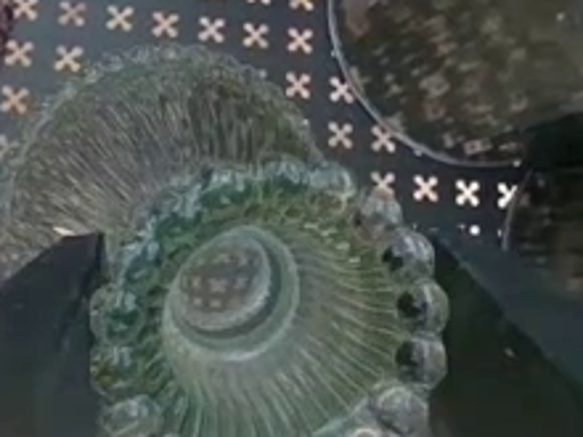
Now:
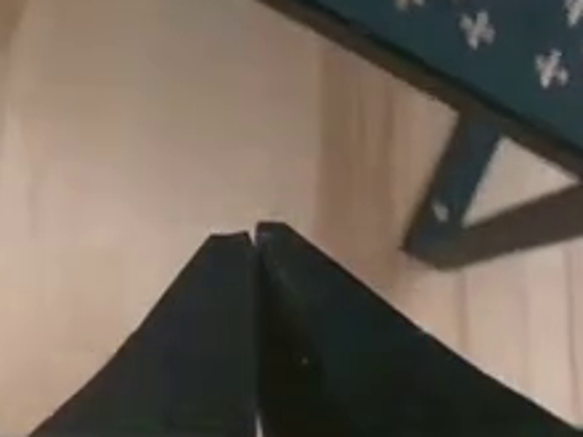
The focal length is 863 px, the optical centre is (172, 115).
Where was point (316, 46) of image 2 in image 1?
hidden
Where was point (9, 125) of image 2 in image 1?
out of view
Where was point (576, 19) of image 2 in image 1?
out of view
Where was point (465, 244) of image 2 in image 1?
out of view
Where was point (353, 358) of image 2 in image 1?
on the gripper
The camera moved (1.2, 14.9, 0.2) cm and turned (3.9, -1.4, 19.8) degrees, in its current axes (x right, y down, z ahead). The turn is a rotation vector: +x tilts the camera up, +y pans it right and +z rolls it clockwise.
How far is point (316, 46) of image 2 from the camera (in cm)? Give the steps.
Match in image 1: hidden, so can't triangulate
Depth by eye ≈ 31.6 cm
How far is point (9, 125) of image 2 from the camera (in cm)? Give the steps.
Match in image 1: out of view, so can't triangulate
Depth by eye ≈ 30.0 cm
